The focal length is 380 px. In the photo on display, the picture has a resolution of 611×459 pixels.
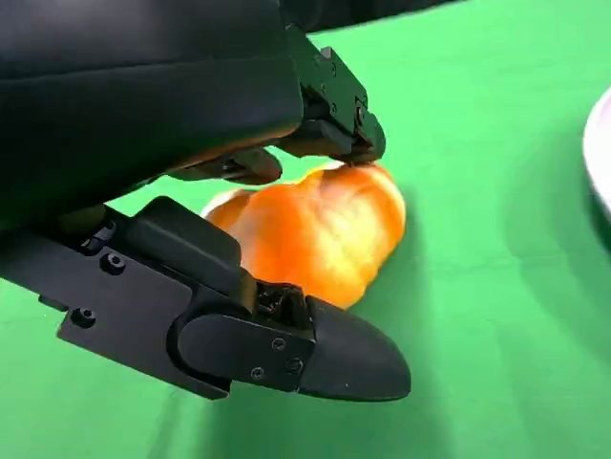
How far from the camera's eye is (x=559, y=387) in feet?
0.40

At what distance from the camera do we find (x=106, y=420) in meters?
0.17

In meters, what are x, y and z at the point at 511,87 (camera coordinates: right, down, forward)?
(0.134, -0.096, 0.249)

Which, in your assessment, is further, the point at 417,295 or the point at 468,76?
the point at 468,76

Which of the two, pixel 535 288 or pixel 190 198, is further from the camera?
pixel 190 198

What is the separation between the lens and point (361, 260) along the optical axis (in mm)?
150

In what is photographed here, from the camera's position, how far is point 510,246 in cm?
16.7

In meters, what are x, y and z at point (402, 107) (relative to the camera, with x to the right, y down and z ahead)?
(0.066, -0.089, 0.271)

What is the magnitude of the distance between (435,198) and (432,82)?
0.13 metres

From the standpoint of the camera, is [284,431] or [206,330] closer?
[206,330]

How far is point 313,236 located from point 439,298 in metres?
0.06

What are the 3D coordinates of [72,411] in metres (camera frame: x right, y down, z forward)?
(-0.112, 0.085, 0.174)

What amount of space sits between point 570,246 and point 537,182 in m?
0.04

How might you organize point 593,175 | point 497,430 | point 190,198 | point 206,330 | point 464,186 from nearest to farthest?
point 206,330 < point 497,430 < point 593,175 < point 464,186 < point 190,198

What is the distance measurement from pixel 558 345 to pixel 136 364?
0.446 feet

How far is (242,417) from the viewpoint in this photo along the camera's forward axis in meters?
0.15

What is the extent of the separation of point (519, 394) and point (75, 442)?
18.0 cm

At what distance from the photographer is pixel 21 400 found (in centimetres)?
18.8

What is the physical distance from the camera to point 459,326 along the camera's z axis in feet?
0.48

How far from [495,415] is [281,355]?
0.276 ft

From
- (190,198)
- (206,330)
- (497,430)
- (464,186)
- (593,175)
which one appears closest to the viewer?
(206,330)

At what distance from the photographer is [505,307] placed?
0.485 ft

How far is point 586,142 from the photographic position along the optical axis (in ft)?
0.51
